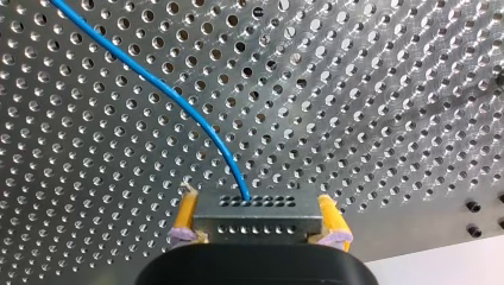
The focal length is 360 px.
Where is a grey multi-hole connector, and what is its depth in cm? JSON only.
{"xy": [277, 219], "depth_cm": 11.0}
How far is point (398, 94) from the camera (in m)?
0.292
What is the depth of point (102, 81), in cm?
29.2
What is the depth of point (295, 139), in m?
0.310
